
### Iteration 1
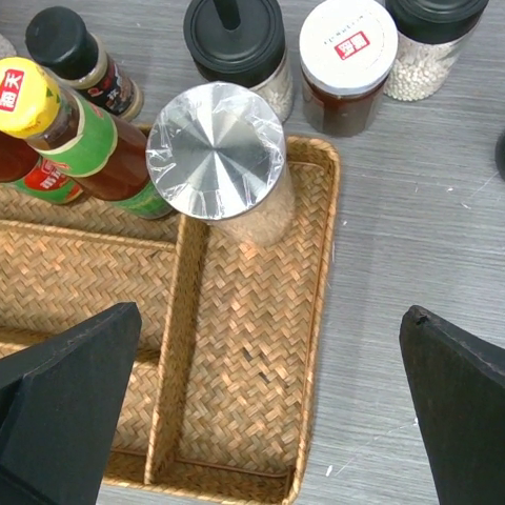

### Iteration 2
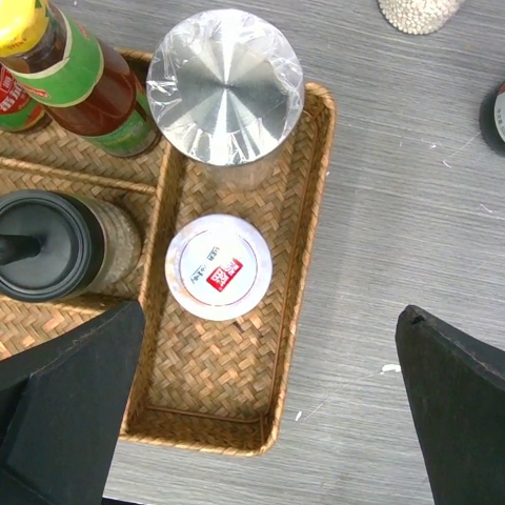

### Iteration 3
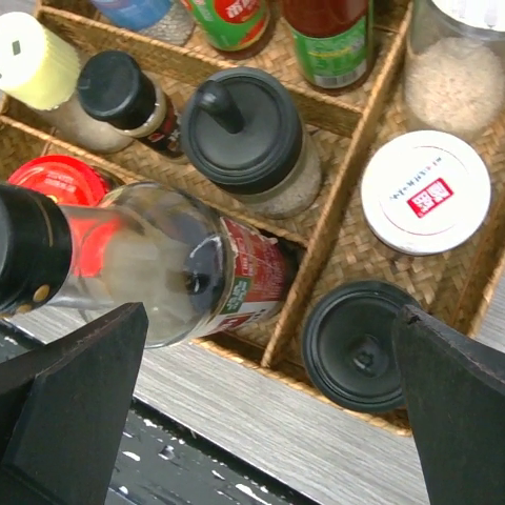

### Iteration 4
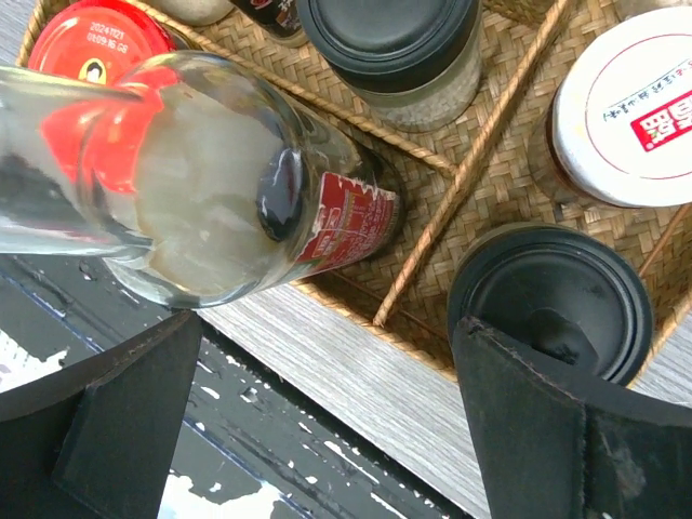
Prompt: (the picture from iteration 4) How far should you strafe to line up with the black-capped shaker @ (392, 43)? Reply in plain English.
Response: To line the gripper up with the black-capped shaker @ (392, 43), it needs to move 0.024 meters right.

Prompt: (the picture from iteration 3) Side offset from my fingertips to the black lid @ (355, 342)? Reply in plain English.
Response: The TCP must translate sideways to align with the black lid @ (355, 342), by 0.040 meters right.

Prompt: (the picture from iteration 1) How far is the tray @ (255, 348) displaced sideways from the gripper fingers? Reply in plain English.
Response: The arm's lateral step to align the jaws with the tray @ (255, 348) is 0.012 meters left.

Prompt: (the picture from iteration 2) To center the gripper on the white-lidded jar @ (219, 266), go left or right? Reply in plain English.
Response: Compared with the jaws, the white-lidded jar @ (219, 266) is off to the left.

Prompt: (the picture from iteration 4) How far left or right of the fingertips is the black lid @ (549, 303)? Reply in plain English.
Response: Taken left-right from the claw, the black lid @ (549, 303) is located 0.070 meters right.

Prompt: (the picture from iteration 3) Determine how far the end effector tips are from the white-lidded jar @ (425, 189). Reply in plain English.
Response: The Euclidean distance from the gripper fingertips to the white-lidded jar @ (425, 189) is 0.117 meters.

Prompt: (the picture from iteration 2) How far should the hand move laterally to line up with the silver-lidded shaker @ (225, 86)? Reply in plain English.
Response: Compared with the fingertips, the silver-lidded shaker @ (225, 86) sits off to the side by 0.018 meters left.

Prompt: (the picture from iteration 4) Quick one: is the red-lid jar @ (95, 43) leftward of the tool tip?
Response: Yes.

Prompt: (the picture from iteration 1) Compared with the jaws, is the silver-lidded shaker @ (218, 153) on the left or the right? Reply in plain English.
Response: Aligning the TCP with the silver-lidded shaker @ (218, 153) requires a shift to the left.

